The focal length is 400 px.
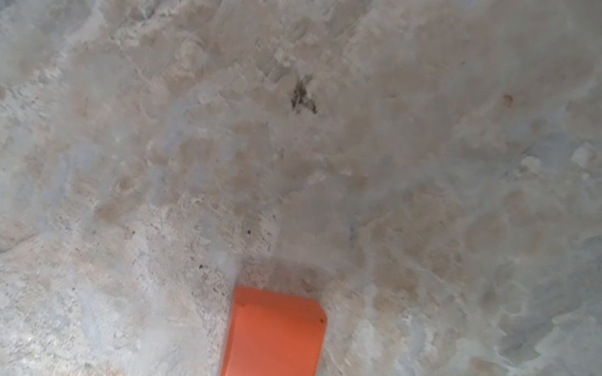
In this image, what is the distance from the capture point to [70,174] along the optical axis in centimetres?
12.0

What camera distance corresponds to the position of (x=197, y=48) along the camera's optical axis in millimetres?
125

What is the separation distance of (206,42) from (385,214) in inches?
3.09

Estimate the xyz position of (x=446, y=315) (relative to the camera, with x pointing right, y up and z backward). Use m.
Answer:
(0.049, -0.043, -0.149)

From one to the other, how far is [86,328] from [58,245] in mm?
29

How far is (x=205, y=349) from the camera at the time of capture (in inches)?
5.30

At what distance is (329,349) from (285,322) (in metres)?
0.03

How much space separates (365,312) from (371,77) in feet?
0.24

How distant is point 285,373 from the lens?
0.12 meters

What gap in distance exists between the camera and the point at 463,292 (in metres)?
0.15

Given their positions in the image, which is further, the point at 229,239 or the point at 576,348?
the point at 576,348

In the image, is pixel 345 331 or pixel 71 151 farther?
pixel 345 331

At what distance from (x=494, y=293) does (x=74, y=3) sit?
0.17 m

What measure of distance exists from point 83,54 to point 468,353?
6.37 inches

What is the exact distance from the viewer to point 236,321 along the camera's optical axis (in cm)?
12.0

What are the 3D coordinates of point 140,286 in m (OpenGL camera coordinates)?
(-0.056, -0.032, -0.128)

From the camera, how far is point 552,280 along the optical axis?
0.505 feet

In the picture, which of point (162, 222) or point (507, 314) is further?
point (507, 314)

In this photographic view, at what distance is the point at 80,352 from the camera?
12.6 centimetres

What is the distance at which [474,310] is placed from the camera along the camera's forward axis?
0.15 meters

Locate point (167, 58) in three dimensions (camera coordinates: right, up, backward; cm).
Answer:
(-4.3, 3.8, -12.3)
